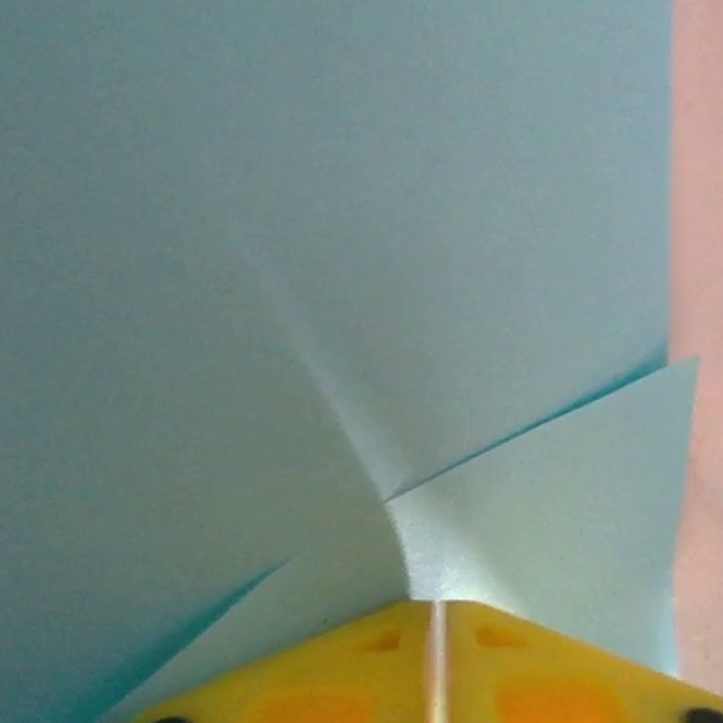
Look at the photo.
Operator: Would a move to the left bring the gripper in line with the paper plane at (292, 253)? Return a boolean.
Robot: True
